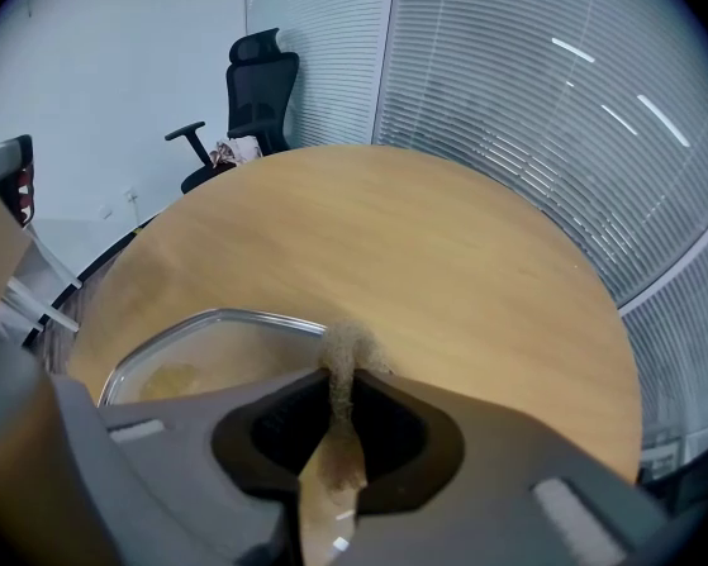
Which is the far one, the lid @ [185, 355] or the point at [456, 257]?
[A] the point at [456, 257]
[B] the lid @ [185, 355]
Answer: [A] the point at [456, 257]
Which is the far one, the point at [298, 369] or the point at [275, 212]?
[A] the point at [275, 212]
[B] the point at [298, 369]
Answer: [A] the point at [275, 212]
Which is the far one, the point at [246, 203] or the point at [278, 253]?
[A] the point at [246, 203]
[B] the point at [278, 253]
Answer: [A] the point at [246, 203]
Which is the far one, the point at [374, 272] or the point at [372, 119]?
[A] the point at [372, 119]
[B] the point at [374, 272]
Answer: [A] the point at [372, 119]
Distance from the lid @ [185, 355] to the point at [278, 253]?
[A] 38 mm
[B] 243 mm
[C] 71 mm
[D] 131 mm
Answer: [D] 131 mm
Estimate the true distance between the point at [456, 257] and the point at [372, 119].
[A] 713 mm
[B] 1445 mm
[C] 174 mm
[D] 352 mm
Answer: [A] 713 mm
